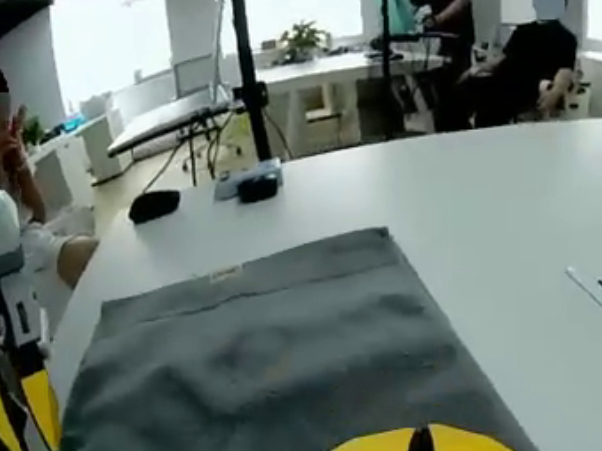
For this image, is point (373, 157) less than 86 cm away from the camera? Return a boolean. True
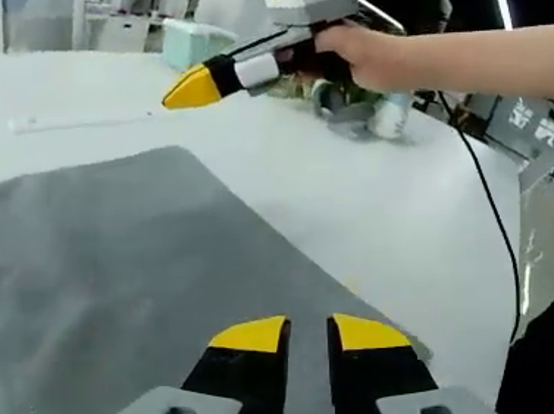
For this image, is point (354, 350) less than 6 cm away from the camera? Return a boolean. False
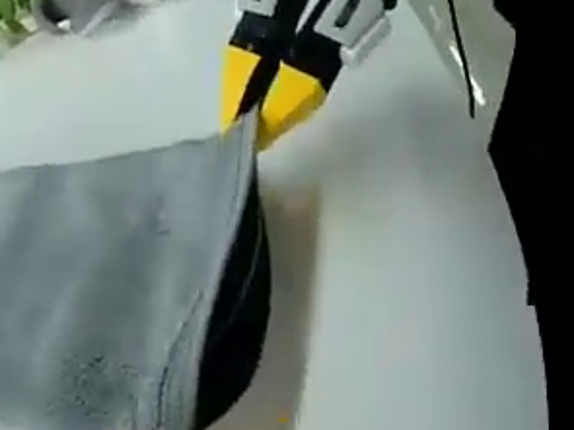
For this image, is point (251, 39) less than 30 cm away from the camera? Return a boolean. True
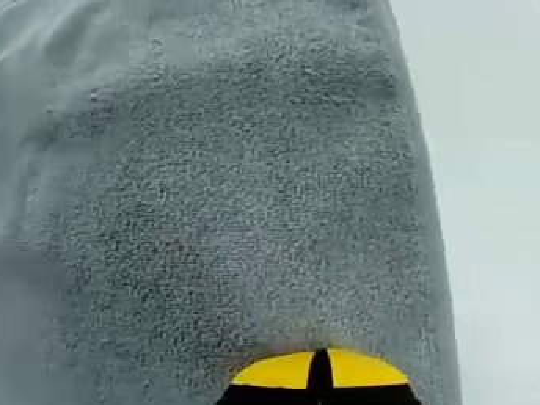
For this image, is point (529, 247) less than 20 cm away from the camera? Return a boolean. True
